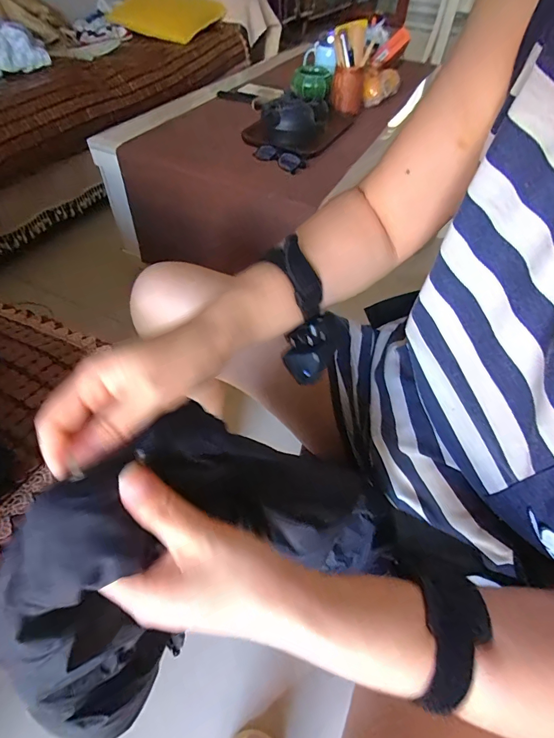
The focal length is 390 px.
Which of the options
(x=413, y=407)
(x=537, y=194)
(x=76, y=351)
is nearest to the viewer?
(x=537, y=194)

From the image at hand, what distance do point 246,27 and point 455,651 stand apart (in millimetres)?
2299

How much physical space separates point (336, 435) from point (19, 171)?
1.155m

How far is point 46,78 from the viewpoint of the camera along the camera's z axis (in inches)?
44.66

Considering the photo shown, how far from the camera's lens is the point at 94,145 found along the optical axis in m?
0.911

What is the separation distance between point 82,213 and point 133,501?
143.9cm

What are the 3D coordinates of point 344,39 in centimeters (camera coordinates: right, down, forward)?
(16.8, -82.5, 96.9)

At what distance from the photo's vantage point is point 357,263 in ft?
1.098

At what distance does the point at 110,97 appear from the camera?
1240 millimetres

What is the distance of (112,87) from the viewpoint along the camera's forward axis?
125.3 cm

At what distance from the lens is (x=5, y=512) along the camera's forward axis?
0.375 meters

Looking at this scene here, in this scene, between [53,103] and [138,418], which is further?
[53,103]

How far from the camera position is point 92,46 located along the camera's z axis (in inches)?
58.69

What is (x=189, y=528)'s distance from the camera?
0.660 feet

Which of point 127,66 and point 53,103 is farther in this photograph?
point 127,66

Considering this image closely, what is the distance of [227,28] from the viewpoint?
65.40 inches

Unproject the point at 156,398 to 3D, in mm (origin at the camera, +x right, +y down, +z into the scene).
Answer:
(-70, 17, 225)

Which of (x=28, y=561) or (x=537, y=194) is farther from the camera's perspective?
(x=537, y=194)

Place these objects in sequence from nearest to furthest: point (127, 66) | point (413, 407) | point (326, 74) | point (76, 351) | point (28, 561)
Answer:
point (28, 561) → point (413, 407) → point (76, 351) → point (326, 74) → point (127, 66)

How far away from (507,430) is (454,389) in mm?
53

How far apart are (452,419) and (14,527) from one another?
0.416 m

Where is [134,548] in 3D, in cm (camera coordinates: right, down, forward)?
(-7.1, 9.0, 19.4)

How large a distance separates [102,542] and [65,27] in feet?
6.704
